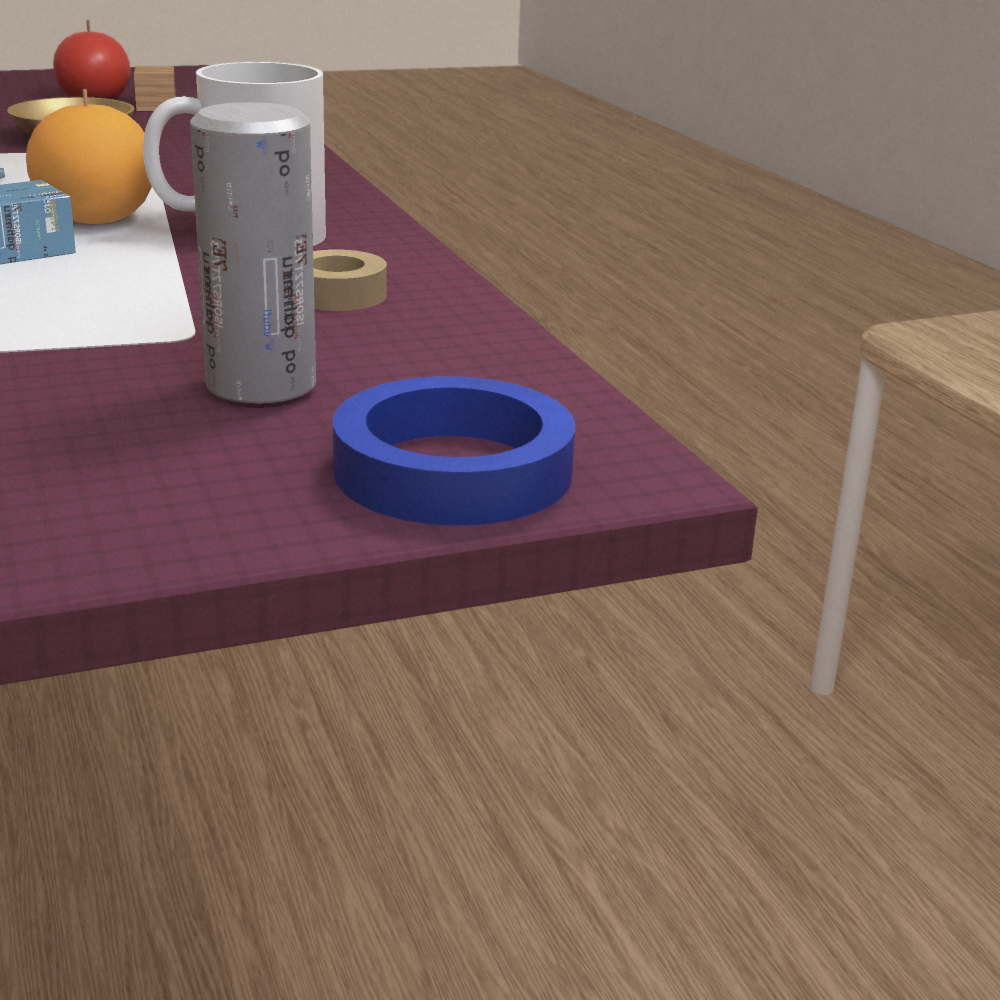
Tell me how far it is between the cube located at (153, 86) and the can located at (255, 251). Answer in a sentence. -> They're about 0.71 m apart.
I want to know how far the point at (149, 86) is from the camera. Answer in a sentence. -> I'd say 1.27 m.
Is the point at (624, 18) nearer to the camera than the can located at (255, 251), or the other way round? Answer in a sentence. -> Pretty sure it's the can located at (255, 251).
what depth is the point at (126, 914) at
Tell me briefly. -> Close to 1.36 m.
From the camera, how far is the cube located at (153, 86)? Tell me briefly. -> Close to 1.27 m.
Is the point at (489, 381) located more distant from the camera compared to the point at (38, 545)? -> yes
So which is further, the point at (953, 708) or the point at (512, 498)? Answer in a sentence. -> The point at (953, 708) is deeper.
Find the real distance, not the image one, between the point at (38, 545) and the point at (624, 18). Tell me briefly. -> Estimated: 4.72 m.
